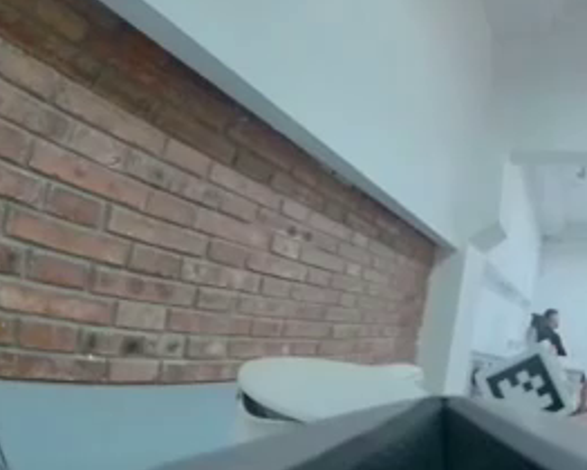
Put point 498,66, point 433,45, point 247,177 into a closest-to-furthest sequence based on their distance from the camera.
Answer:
point 247,177 → point 433,45 → point 498,66

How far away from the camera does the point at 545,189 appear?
11.247ft

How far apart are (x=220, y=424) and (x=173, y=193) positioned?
47.7 cm

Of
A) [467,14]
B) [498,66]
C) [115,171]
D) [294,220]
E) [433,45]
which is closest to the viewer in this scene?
[115,171]

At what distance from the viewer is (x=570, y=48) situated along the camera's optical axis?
154.5 cm

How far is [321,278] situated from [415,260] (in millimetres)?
715

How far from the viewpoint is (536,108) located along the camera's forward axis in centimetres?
163.4

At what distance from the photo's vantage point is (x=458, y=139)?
1573mm

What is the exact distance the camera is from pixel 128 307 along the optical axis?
2.340 ft

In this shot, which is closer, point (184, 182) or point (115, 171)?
point (115, 171)

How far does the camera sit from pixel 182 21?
0.584 m

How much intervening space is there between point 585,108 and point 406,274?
151.4 centimetres

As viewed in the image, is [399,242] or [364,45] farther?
[399,242]

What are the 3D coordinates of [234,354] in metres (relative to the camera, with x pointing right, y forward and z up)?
(-0.165, 0.900, -0.309)

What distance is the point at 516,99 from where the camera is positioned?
173.8 centimetres

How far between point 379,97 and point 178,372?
3.205ft

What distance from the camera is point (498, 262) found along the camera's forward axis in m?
2.572

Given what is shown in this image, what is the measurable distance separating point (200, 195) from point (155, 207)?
10.8cm

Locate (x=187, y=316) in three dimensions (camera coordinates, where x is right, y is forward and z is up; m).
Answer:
(-0.249, 0.806, -0.184)

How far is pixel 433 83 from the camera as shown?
51.89 inches

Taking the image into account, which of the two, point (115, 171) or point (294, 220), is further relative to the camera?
point (294, 220)

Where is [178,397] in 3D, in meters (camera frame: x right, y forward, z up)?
(-0.265, 0.730, -0.344)

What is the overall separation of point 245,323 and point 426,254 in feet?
3.831
